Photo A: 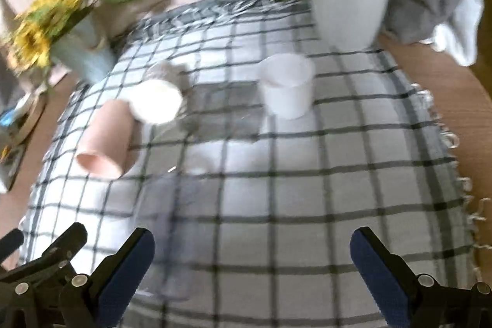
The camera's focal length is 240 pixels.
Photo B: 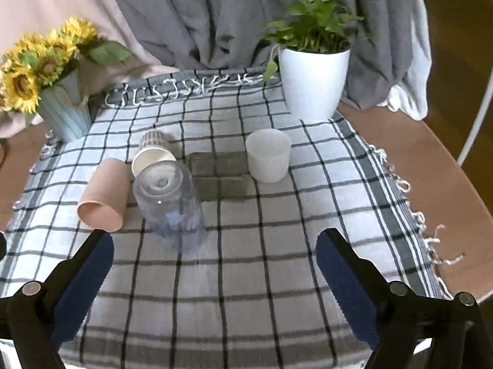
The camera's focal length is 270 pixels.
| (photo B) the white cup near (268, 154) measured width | 6.4 centimeters |
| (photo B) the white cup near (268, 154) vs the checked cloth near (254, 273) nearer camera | The checked cloth |
